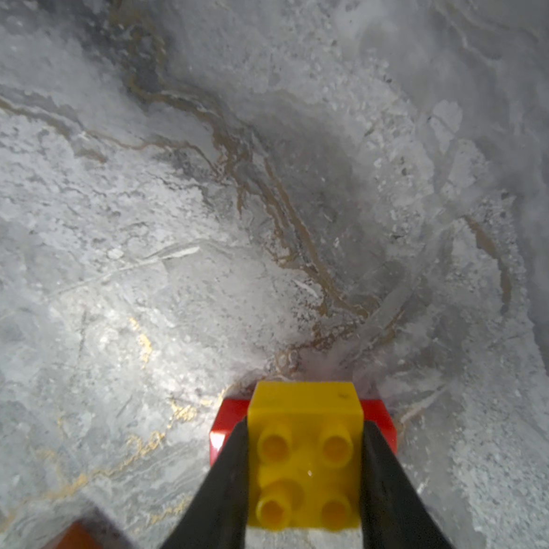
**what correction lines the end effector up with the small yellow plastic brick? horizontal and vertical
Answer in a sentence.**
That's 0.002 m to the left and 0.015 m up.

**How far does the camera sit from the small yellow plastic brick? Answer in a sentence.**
Its depth is about 0.084 m.

